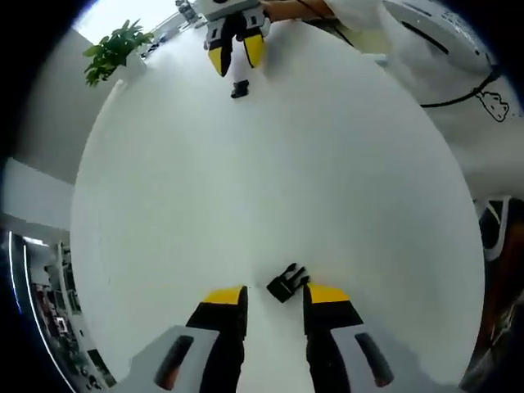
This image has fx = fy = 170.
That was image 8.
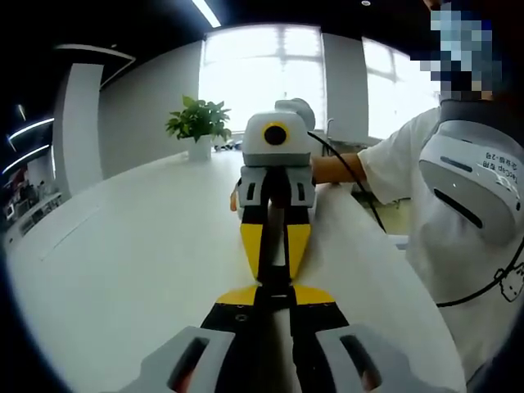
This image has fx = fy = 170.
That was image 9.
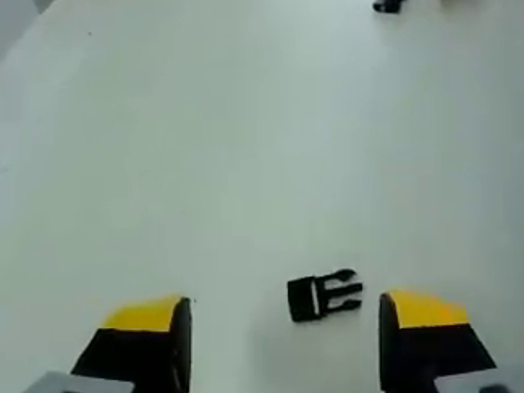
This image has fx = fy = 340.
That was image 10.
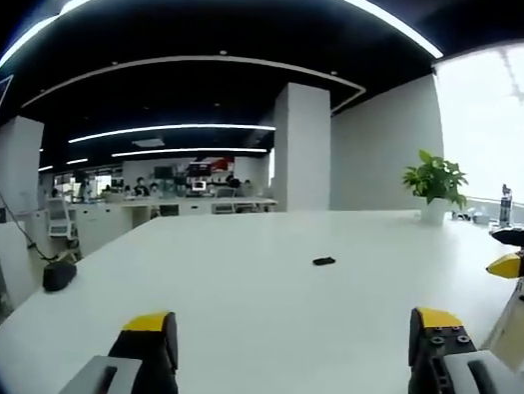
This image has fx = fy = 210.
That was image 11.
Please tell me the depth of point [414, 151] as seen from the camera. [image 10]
~17.0 centimeters

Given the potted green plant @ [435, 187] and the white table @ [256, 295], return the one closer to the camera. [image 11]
The white table

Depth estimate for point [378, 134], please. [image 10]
~18.3 centimeters

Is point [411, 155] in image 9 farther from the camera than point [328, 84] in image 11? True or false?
False

